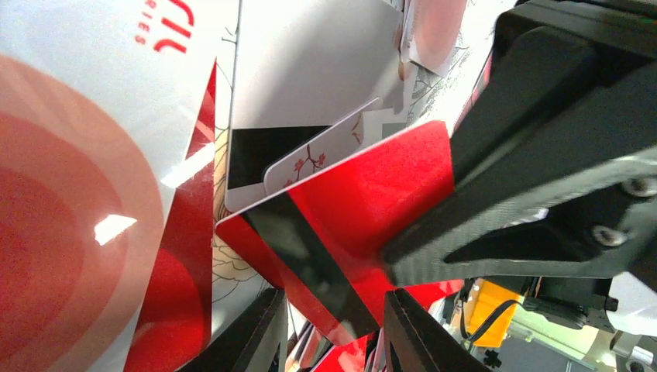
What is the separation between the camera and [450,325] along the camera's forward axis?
1.349ft

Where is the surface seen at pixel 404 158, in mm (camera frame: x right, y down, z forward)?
(16, -6, 72)

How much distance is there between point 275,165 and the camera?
7.7 centimetres

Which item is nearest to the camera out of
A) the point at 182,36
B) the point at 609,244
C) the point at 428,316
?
the point at 182,36

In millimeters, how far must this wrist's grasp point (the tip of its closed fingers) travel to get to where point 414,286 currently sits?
26

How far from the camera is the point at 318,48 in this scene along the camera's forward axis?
0.254 ft

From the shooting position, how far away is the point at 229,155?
6.6 cm

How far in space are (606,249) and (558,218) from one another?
0.015 meters

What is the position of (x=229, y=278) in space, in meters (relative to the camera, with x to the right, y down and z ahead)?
(-0.023, 0.022, 0.078)

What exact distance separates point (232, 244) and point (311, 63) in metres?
0.045

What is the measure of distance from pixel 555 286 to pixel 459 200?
374 mm

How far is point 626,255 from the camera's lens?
98 mm

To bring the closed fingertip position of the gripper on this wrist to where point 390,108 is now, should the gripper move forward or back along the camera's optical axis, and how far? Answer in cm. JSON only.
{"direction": "forward", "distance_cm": 2.3}

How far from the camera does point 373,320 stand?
0.359 feet

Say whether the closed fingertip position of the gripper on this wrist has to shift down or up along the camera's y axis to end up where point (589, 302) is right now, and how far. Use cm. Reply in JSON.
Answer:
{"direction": "down", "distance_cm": 8.4}

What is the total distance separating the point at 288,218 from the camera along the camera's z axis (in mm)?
74

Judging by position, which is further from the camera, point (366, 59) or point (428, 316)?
point (366, 59)

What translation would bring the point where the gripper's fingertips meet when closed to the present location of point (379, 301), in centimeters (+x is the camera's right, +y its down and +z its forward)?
(1.3, 0.1, 0.8)

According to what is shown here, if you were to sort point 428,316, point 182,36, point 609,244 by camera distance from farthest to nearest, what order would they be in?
point 609,244 → point 428,316 → point 182,36

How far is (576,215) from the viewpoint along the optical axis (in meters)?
0.100

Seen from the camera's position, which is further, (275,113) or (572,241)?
(572,241)

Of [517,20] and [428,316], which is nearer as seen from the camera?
[428,316]

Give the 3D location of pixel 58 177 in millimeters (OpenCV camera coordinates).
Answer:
(-36, -1, 44)

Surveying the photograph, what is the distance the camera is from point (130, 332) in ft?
0.198

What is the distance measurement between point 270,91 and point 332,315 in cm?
6.9

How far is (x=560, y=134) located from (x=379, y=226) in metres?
0.047

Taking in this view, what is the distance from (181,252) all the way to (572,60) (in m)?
0.102
